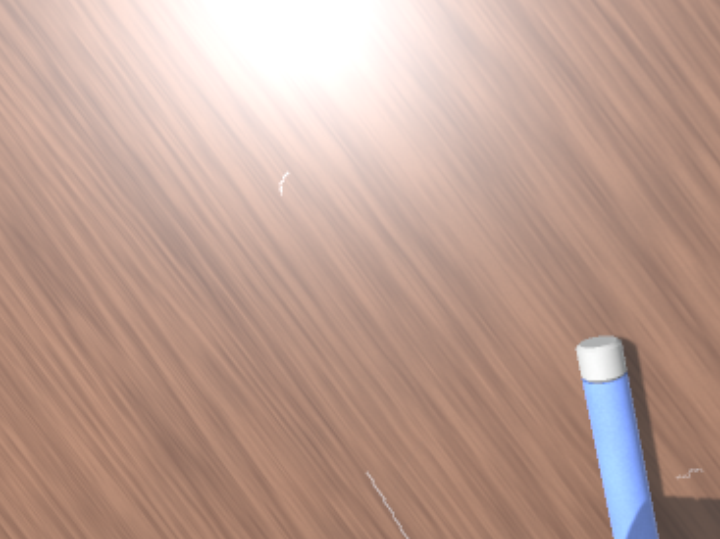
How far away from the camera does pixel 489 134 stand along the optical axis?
0.175 metres

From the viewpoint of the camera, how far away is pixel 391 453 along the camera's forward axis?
204mm

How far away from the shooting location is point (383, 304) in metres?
0.196

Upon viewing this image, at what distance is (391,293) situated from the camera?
194 millimetres

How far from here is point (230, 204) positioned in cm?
20.8

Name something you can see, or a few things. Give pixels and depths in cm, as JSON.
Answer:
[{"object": "marker", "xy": [624, 481], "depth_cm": 16.7}]

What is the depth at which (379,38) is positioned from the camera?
182 mm

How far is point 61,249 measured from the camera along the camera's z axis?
0.774ft
